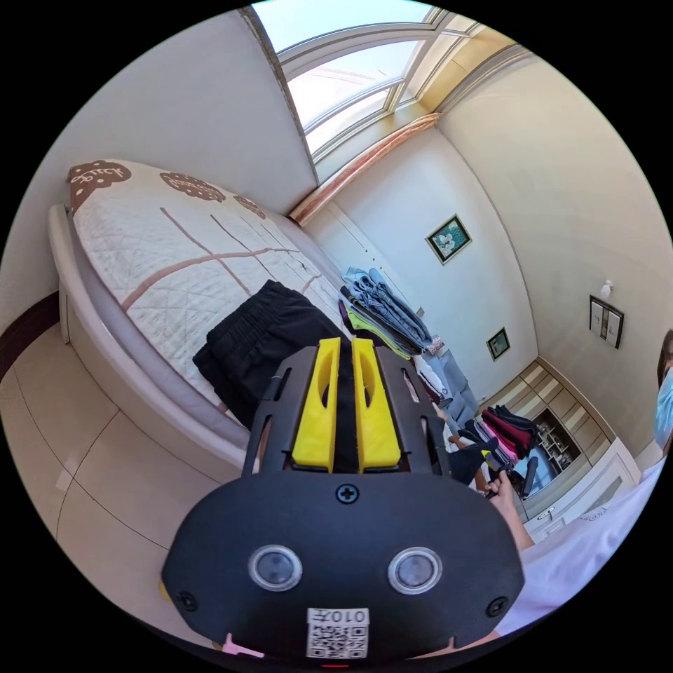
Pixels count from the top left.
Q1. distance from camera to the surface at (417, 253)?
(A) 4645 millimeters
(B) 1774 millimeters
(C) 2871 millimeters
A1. C

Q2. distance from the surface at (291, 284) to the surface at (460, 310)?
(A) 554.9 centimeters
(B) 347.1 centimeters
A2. B

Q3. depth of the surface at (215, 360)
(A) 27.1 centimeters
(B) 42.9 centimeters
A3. A

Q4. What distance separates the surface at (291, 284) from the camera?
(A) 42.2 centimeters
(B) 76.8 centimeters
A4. B

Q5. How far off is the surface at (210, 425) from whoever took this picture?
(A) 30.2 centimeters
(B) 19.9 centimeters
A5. A

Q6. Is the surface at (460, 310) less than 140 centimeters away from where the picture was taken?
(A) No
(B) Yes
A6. A

